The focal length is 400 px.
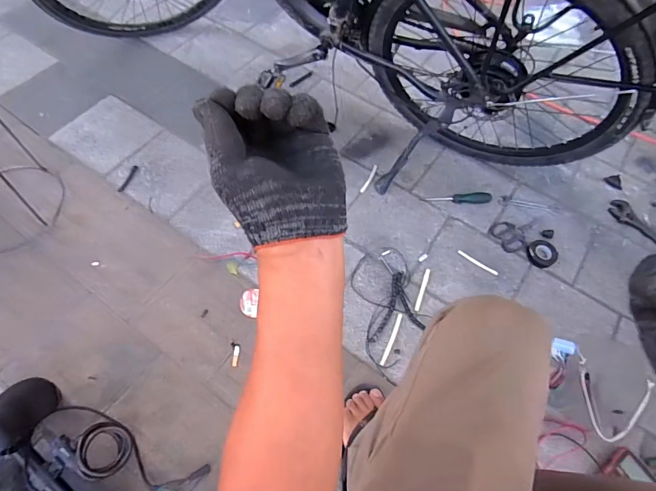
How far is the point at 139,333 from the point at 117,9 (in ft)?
3.538

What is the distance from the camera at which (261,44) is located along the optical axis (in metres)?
1.460

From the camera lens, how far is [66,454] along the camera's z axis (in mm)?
755

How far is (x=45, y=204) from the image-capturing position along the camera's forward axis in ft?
3.558

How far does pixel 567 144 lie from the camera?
102.5cm

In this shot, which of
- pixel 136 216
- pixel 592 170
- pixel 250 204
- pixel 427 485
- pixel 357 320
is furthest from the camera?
pixel 592 170

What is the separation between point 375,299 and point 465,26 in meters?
0.661

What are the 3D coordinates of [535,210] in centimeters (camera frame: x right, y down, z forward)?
(59.0, -10.0, 114.7)

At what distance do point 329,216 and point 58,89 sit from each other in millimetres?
1388

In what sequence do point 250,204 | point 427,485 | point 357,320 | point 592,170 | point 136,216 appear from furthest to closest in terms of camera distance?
point 592,170 → point 136,216 → point 357,320 → point 427,485 → point 250,204

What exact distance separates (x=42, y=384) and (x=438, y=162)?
44.52 inches

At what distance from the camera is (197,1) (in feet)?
4.765

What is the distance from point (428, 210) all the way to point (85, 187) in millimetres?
968

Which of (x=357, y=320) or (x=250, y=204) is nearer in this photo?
(x=250, y=204)

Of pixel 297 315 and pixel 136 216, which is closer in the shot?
pixel 297 315

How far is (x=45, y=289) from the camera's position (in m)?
0.983

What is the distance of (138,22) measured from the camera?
1.394m

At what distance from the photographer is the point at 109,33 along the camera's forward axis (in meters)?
1.367

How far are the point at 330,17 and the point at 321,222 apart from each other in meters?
0.904

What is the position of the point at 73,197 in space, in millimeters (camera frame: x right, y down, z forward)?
(-699, -131, 1109)

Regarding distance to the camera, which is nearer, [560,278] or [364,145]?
[560,278]

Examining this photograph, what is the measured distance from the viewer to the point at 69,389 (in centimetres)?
86.8

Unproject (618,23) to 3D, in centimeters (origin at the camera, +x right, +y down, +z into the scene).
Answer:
(46.1, -35.2, 64.0)
